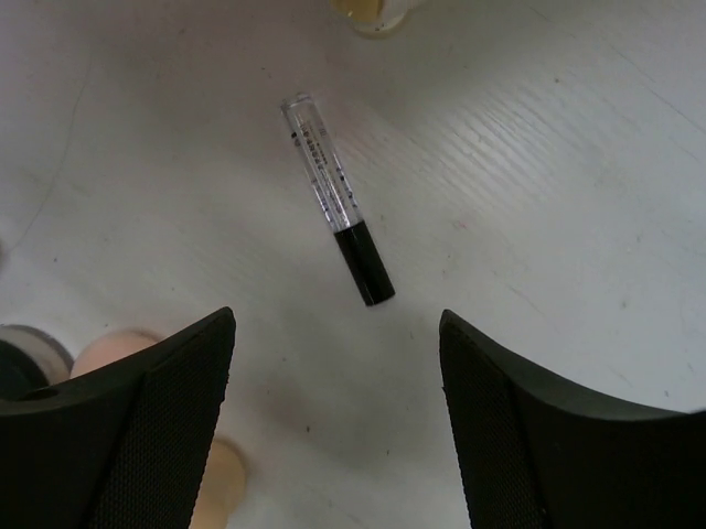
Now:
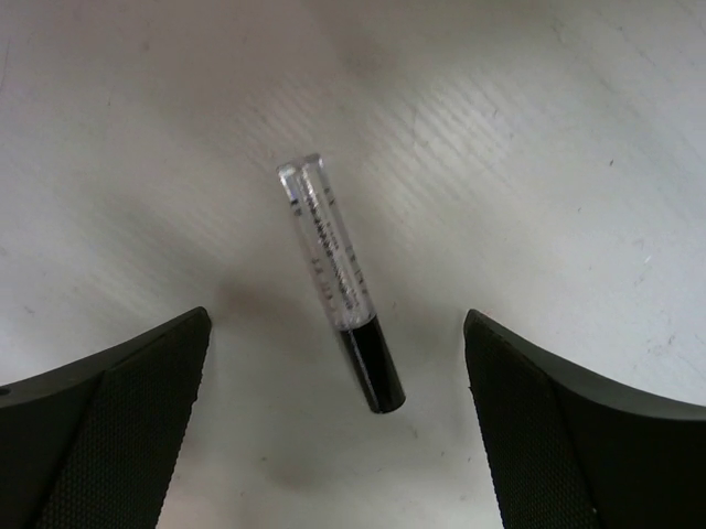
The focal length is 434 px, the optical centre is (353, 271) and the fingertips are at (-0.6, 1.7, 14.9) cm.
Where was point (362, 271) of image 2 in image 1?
[351, 190]
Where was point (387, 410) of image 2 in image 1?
[380, 300]
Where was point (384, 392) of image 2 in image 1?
[375, 286]
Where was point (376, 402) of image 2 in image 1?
[369, 295]
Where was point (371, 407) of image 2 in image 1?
[366, 301]
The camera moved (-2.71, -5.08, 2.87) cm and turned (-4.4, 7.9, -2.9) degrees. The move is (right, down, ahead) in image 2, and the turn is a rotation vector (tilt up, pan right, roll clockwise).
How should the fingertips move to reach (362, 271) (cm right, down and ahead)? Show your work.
Same point in image 1: (351, 190)
Lens distortion: small
Without the rotation = (351, 190) rotated by (4.4, -7.9, 2.9) degrees = (295, 152)
Shift in y = 152 - 271 = -119 px
Pixels from centre = 152 - 271 = -119 px
Depth = (focal length * move down - pixels from centre * move ahead) / shift = (434 * (-5.08) - (-119) * 2.87) / (-119) = (-2204.72 - (-341.53)) / (-119) = -1863.19 / (-119) = 15.7 cm
Right of the camera = (x - centre x) * depth / focal length = (362 - 353) * 15.7 / 434 = 0.3 cm
Down from the camera = (y - centre y) * depth / focal length = (271 - 271) * 15.7 / 434 = 0.0 cm
Offset = (right, down, depth) - fingertips = (0.3, 0.0, 15.7) - (-0.6, 1.7, 14.9) = (0.9, -1.7, 0.8) cm
Between the fingers? no
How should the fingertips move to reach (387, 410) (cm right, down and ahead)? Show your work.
Same point in image 1: (380, 300)
Lens distortion: small
Without the rotation = (380, 300) rotated by (4.4, -7.9, 2.9) degrees = (319, 266)
Shift in y = 266 - 410 = -144 px
Pixels from centre = 266 - 271 = -5 px
Depth = (focal length * move down - pixels from centre * move ahead) / shift = (434 * (-5.08) - (-5) * 2.87) / (-144) = (-2204.72 - (-14.35)) / (-144) = -2190.37 / (-144) = 15.2 cm
Right of the camera = (x - centre x) * depth / focal length = (387 - 353) * 15.2 / 434 = 1.2 cm
Down from the camera = (y - centre y) * depth / focal length = (410 - 271) * 15.2 / 434 = 4.9 cm
Offset = (right, down, depth) - fingertips = (1.2, 4.9, 15.2) - (-0.6, 1.7, 14.9) = (1.8, 3.2, 0.3) cm
Between the fingers? no
